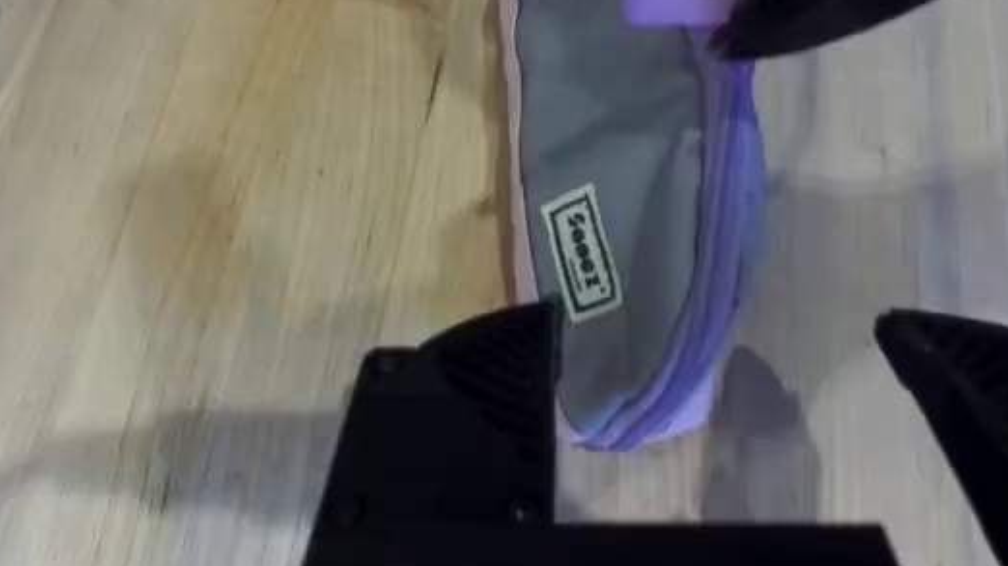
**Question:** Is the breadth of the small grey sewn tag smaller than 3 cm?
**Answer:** Yes

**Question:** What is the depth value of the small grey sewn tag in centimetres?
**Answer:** It's 22.7 cm away.

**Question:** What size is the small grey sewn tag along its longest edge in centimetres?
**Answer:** 4.1 cm, roughly.

